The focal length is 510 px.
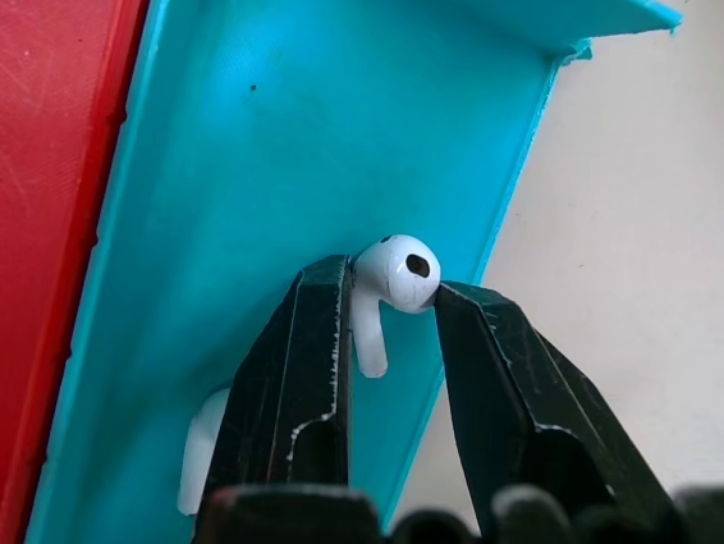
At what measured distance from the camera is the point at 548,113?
10.9 cm

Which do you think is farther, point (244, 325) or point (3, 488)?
point (244, 325)

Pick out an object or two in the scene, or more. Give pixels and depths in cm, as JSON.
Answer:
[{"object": "earbuds", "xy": [397, 273], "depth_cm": 9.1}]

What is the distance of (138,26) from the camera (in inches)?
2.86

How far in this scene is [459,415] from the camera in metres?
0.081

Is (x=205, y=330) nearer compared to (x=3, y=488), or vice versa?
(x=3, y=488)

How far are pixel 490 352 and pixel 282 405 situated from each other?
3.0 cm

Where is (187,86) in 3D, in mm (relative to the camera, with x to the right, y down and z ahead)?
(-29, -31, 83)

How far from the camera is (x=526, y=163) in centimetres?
11.3

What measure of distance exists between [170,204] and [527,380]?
0.212 ft

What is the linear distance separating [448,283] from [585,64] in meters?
0.059

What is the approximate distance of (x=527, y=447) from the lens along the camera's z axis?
0.206 feet

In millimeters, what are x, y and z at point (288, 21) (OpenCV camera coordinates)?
(-13, -45, 89)

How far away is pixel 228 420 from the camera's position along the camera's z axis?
2.43 inches

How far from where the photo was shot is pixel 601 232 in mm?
122

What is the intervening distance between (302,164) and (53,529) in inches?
2.97

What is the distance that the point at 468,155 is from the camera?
0.356 ft
